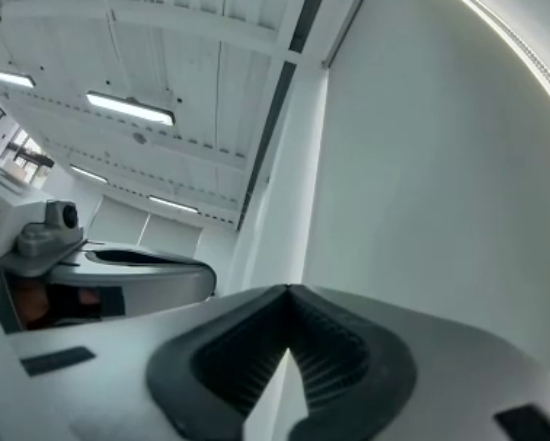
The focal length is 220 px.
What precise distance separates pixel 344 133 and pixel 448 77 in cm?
44.4

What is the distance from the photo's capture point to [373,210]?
43.3cm

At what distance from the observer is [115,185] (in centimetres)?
538.1

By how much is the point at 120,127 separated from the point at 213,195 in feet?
7.233

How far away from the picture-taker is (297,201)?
851 millimetres

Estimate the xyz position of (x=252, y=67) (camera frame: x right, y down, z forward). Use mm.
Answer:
(-215, -1268, 1555)

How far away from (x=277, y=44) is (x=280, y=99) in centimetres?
62.4

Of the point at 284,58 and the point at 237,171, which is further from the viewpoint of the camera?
the point at 237,171

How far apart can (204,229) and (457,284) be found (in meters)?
6.106

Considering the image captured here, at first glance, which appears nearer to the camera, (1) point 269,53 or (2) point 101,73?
(1) point 269,53

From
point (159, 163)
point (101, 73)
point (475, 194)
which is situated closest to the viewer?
point (475, 194)

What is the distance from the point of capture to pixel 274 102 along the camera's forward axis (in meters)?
1.818

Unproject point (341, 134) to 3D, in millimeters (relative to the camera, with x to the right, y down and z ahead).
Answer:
(233, -297, 706)

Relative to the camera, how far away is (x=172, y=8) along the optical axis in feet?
3.558

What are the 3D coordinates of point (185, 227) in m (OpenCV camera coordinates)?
(-2.418, 0.251, 5.882)

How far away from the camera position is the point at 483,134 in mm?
186

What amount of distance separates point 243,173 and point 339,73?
2.262 meters

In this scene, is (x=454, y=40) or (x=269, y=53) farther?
(x=269, y=53)

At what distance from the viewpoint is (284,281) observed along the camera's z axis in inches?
30.07

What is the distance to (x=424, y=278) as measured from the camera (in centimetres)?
26.7

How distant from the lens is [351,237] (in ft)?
1.647

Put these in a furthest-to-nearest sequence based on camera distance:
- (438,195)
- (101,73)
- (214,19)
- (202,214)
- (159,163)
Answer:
(202,214), (159,163), (101,73), (214,19), (438,195)

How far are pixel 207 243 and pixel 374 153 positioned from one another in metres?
5.788
